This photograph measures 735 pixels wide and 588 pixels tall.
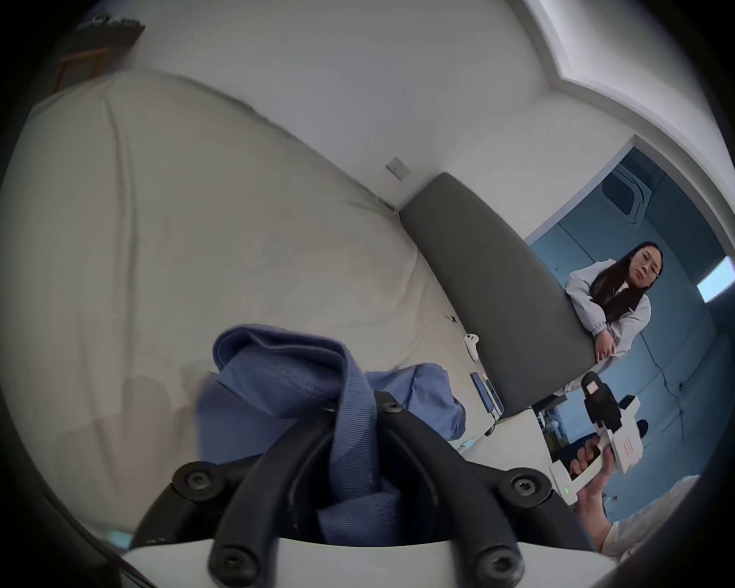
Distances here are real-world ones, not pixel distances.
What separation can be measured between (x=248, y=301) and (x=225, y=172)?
0.36 meters

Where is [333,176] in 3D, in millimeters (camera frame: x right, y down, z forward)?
(-173, -592, 1014)

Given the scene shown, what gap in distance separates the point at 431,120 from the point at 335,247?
1.23 meters

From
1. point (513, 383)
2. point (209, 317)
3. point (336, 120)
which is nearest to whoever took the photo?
point (209, 317)

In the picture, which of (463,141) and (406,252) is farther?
(463,141)

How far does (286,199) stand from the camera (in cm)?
53.3

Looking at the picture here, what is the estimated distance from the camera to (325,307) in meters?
0.40

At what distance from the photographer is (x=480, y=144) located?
4.138 feet

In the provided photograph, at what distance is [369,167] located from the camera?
4.288 feet

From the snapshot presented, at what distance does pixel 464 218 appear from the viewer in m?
1.15

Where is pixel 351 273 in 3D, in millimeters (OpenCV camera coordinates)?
(-39, -51, 547)

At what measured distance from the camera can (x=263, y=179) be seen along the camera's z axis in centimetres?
50.8

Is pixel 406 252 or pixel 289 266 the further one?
pixel 406 252

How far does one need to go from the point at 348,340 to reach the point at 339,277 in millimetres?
163

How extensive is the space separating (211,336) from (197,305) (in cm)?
4.4

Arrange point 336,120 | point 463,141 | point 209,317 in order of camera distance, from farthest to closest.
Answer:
point 463,141, point 336,120, point 209,317

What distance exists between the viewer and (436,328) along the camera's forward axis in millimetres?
737

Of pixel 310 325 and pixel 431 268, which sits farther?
pixel 431 268

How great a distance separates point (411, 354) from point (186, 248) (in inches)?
19.75

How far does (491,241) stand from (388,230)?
53.4 cm

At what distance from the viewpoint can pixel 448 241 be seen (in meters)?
1.20

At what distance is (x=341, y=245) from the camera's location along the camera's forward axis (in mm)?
597

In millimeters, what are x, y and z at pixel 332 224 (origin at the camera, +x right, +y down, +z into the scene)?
(-107, -209, 641)
